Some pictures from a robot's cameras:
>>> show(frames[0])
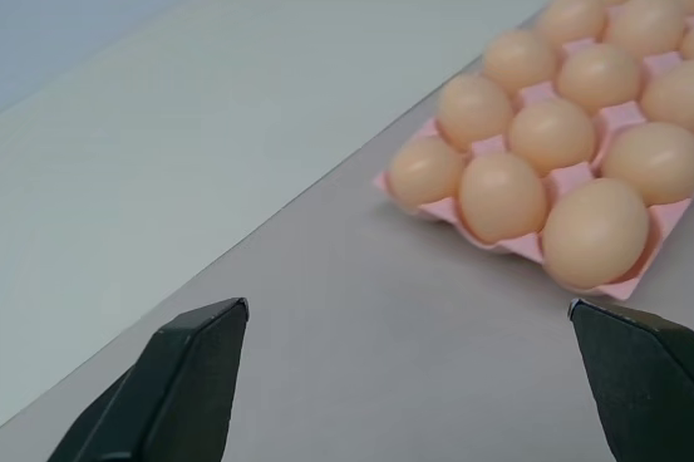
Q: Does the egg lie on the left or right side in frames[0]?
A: Right
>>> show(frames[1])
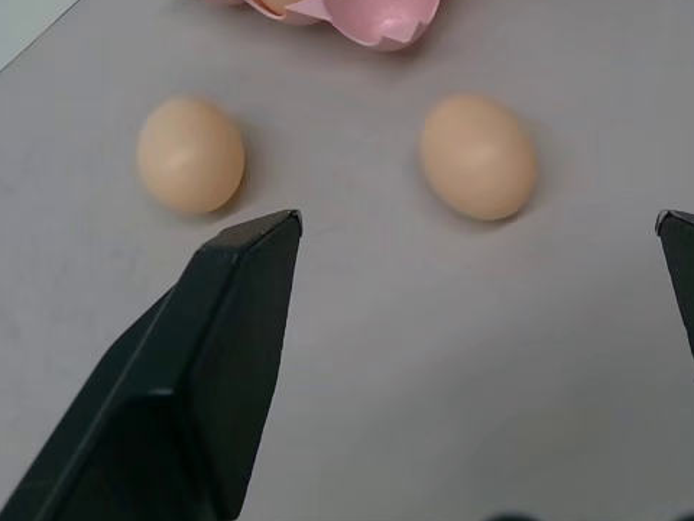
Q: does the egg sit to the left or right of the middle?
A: Right
